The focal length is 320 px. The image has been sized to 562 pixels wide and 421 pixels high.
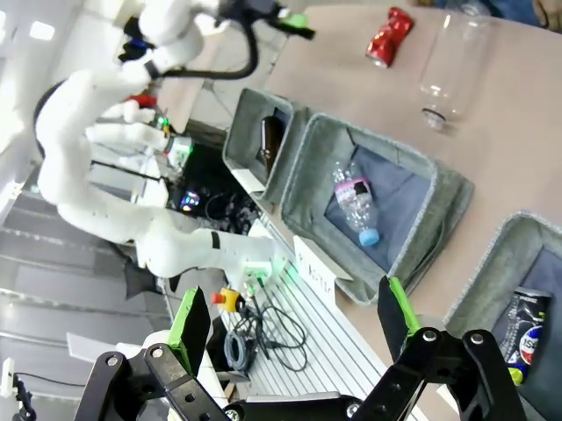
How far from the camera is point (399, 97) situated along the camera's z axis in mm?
543

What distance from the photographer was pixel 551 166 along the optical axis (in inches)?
12.14

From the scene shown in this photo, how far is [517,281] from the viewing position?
1.039 feet

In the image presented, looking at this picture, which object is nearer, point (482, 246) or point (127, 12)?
point (482, 246)

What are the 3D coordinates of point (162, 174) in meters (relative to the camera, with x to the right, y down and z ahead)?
(-0.780, -0.270, 1.985)

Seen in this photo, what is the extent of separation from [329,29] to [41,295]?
393.4 centimetres

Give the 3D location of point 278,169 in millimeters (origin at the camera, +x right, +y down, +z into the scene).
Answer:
(-6, -97, 662)

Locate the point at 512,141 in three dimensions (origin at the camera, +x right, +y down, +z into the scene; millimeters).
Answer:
(325, -105, 361)

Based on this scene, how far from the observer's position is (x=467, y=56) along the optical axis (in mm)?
429

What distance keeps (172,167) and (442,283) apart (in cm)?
188.1

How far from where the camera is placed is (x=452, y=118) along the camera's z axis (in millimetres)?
448

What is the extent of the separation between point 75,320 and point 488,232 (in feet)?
12.915

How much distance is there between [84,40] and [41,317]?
13.709 feet

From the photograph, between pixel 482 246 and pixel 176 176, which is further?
pixel 176 176

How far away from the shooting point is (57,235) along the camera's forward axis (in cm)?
366.7

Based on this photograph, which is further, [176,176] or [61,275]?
[61,275]

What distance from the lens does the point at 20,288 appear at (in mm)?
2805

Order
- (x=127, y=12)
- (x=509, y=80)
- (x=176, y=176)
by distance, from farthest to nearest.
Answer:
1. (x=127, y=12)
2. (x=176, y=176)
3. (x=509, y=80)

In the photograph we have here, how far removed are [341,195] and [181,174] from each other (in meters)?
1.572

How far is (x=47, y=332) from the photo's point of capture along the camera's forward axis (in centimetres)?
269.1

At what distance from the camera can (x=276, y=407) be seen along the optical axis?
0.084 meters

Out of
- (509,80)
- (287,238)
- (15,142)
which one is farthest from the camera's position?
(15,142)

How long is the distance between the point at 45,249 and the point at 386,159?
14.351 ft
